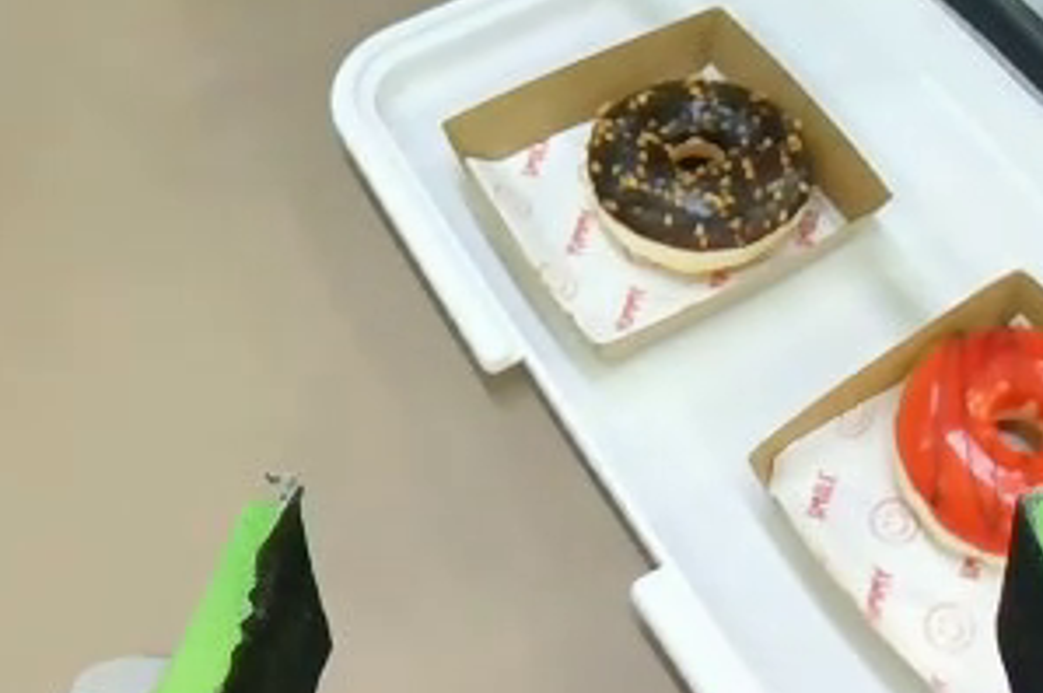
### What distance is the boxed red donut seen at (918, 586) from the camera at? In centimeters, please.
43.3 centimeters

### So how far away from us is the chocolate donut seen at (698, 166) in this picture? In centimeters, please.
51.2 centimeters

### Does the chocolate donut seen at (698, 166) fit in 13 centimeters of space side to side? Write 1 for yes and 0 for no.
1

